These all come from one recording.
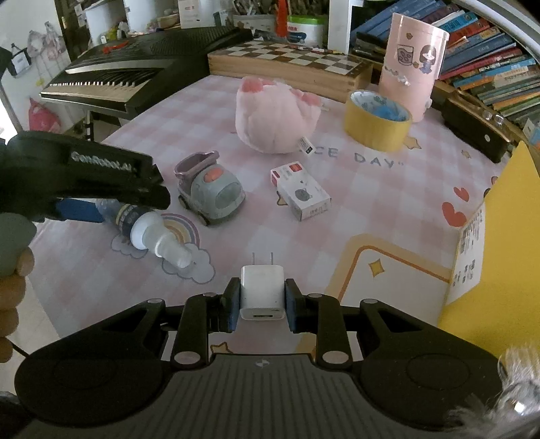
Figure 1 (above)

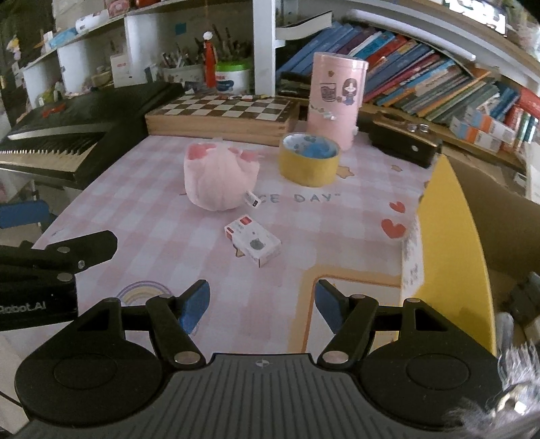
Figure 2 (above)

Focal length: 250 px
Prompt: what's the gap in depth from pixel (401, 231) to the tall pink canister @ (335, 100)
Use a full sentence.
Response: The additional distance from the camera to the tall pink canister @ (335, 100), beyond pixel (401, 231), is 65 mm.

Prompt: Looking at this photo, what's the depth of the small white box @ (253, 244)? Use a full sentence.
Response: Seen from the camera, the small white box @ (253, 244) lies at a depth of 241 mm.

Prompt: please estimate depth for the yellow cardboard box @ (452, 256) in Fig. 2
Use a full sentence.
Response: The estimated depth of the yellow cardboard box @ (452, 256) in Fig. 2 from the camera is 127 mm.

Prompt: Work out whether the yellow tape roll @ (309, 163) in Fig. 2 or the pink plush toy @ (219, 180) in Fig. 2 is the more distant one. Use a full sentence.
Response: Between the pink plush toy @ (219, 180) in Fig. 2 and the yellow tape roll @ (309, 163) in Fig. 2, the one that lies farther from the camera is the yellow tape roll.

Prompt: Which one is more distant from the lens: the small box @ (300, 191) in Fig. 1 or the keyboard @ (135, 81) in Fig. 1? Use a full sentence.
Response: Of the two, the small box @ (300, 191) in Fig. 1 and the keyboard @ (135, 81) in Fig. 1, the farther is the keyboard.

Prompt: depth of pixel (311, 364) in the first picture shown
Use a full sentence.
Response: The range from the camera to pixel (311, 364) in the first picture shown is 54 mm.

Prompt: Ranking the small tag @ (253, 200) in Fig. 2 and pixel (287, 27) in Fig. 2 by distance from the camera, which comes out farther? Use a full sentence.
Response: Measured from the camera, the farther of the small tag @ (253, 200) in Fig. 2 and pixel (287, 27) in Fig. 2 is pixel (287, 27) in Fig. 2.

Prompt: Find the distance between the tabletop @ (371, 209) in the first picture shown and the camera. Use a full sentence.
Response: The camera sees the tabletop @ (371, 209) in the first picture shown at a depth of 214 mm.

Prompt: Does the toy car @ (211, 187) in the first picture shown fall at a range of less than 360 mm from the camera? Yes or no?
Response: yes

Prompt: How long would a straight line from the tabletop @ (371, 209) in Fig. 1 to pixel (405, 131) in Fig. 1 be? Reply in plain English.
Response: Straight-line distance, the tabletop @ (371, 209) in Fig. 1 to pixel (405, 131) in Fig. 1: 126 mm.

